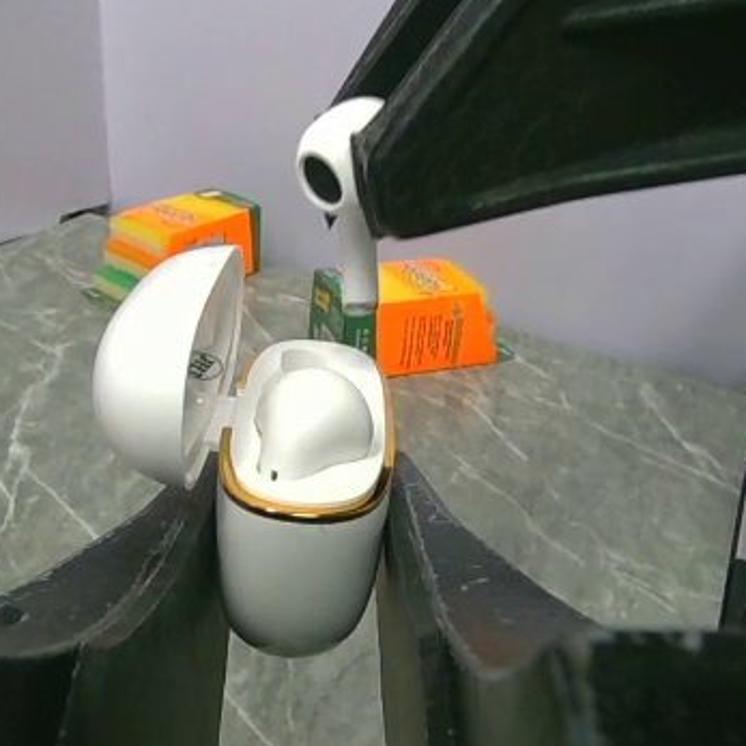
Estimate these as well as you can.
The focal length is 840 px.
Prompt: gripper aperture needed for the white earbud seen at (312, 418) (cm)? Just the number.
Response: 1.4

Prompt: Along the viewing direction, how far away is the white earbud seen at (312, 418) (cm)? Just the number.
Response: 10.6

